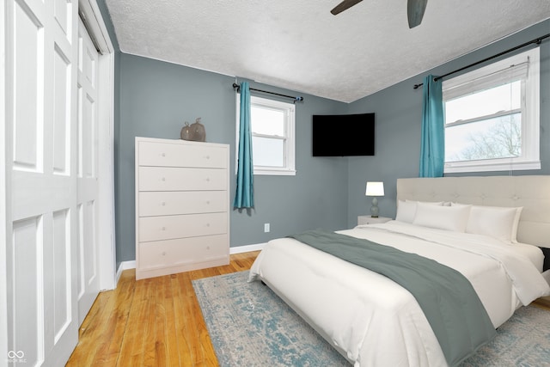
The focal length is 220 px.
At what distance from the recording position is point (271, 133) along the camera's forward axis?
146 inches

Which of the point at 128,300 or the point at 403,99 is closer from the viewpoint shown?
the point at 128,300

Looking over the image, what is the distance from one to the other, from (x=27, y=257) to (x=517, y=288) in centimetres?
280

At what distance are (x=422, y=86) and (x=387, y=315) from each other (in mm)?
3286

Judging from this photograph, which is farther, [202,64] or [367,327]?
[202,64]

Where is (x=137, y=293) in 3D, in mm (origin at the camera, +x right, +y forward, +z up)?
(-1286, 2092, -1025)

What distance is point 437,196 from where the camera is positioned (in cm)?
276

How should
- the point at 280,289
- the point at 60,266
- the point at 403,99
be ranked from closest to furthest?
the point at 60,266 → the point at 280,289 → the point at 403,99

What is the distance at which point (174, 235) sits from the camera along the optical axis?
2.53m

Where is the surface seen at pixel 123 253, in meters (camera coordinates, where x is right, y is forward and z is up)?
(-1.82, 2.70, -0.85)

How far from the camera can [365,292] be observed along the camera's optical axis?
44.8 inches

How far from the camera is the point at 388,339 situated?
973 mm

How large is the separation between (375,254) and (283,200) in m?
2.27

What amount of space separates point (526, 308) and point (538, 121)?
176 cm

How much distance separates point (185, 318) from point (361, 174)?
137 inches

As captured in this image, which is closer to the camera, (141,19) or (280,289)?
(280,289)

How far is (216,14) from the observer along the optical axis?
6.86 feet

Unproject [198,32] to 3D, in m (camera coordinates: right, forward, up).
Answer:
(-0.79, 2.35, 1.58)

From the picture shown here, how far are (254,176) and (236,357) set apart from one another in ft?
8.06

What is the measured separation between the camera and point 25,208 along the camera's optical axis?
2.86 feet

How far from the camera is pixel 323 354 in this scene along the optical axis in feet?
4.37

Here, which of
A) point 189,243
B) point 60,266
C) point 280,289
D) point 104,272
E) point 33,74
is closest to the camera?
point 33,74

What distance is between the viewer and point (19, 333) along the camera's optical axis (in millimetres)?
840
